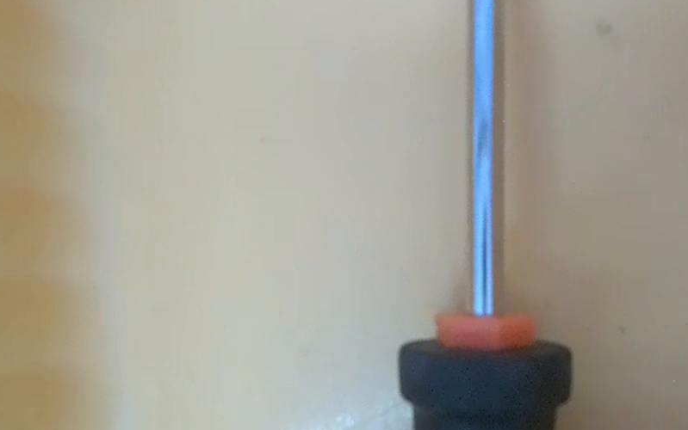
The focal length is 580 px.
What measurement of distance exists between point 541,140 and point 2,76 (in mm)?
92

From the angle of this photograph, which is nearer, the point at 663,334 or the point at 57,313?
the point at 663,334

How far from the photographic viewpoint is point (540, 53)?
9.0cm

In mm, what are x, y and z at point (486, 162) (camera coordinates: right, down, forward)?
(23, -8, 91)

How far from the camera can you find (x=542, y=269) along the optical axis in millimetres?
89

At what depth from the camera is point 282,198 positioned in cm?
10.7

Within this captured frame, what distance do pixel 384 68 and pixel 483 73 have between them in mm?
17

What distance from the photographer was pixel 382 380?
0.323ft

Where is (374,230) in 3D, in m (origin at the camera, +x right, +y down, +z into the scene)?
(0.006, 0.003, 0.100)

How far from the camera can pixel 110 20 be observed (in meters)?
0.121

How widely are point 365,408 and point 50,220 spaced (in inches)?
2.59

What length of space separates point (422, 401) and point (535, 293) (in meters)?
0.026

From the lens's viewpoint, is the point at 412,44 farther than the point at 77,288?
No

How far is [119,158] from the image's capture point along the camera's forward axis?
120 mm

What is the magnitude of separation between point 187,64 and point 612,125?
0.245 ft

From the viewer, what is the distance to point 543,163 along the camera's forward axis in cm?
8.9

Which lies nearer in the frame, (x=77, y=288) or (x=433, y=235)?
(x=433, y=235)

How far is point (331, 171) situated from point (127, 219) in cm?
4.1

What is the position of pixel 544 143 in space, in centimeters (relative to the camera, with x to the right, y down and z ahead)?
(3.2, -1.1, 8.9)

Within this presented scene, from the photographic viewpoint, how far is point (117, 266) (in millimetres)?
120

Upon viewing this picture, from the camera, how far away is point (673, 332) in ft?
0.263
